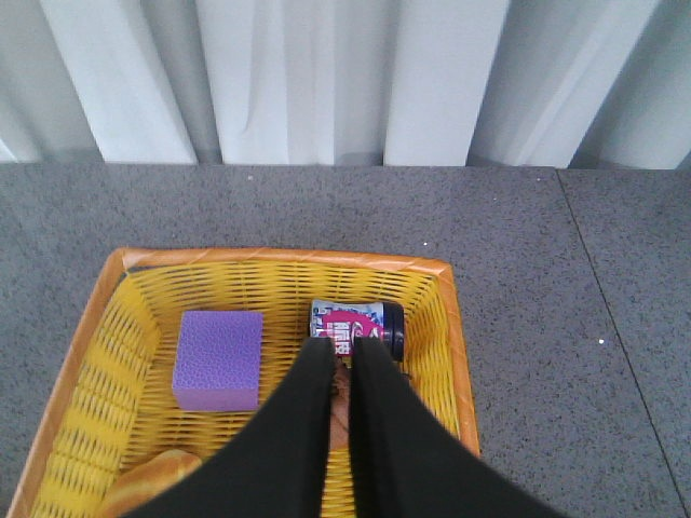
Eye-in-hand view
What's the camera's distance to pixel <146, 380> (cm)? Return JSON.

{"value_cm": 43.5}

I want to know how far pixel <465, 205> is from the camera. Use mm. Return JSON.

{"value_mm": 580}

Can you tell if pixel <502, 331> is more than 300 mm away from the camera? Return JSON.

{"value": true}

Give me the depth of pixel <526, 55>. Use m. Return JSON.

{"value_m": 0.510}

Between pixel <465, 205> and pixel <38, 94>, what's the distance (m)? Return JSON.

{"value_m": 0.469}

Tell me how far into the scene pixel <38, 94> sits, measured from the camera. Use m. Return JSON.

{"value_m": 0.564}

